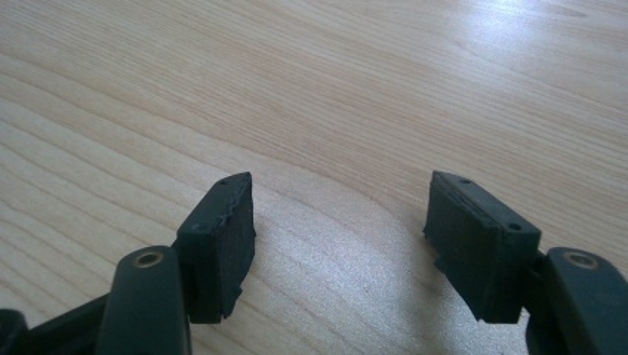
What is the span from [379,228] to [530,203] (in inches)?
2.16

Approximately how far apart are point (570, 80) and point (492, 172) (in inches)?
2.72

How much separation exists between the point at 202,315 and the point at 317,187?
0.201 ft

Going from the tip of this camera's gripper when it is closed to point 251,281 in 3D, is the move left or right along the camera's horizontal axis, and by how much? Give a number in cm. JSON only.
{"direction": "left", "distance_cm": 2.8}

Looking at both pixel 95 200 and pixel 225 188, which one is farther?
pixel 95 200

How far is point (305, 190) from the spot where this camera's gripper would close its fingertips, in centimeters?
1.2

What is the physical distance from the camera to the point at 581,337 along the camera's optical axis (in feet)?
0.154

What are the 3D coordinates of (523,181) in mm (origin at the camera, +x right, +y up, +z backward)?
(77, -1, -117)

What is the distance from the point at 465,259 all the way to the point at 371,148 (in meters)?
0.060

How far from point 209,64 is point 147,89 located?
30mm

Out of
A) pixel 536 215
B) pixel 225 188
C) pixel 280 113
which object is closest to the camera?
pixel 225 188

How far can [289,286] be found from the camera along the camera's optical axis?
3.86 inches

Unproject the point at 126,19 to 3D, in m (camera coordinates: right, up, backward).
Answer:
(-0.098, 0.083, -0.168)

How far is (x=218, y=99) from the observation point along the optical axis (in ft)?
0.452

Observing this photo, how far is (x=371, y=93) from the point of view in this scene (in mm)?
140

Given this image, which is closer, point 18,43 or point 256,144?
point 256,144

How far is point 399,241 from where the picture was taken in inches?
4.14

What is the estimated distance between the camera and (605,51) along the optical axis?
0.504 ft

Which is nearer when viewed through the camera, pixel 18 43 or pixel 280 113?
pixel 280 113

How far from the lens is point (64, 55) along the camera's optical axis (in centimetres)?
15.4

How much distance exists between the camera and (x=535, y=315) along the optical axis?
6.3cm

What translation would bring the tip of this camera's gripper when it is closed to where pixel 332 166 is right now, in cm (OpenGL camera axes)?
(-0.2, 1.1, -0.8)

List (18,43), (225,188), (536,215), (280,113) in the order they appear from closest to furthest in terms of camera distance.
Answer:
(225,188) → (536,215) → (280,113) → (18,43)

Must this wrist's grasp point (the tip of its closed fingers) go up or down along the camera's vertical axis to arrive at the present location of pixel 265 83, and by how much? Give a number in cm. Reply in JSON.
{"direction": "up", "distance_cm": 4.8}

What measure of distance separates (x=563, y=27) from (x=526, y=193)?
10.9 centimetres

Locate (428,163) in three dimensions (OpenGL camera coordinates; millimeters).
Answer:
(43, 5, -121)

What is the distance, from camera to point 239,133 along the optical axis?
0.128 metres
